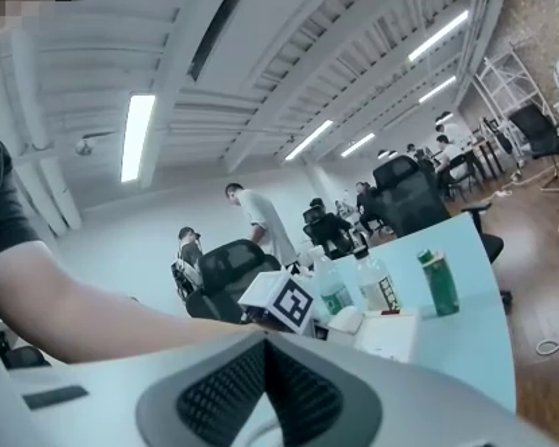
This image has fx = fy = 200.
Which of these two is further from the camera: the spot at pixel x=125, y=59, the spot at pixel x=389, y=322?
spot at pixel x=125, y=59
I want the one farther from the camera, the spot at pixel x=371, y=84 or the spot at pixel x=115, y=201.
spot at pixel x=371, y=84
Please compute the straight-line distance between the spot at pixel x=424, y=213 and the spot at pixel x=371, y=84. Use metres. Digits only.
3.17
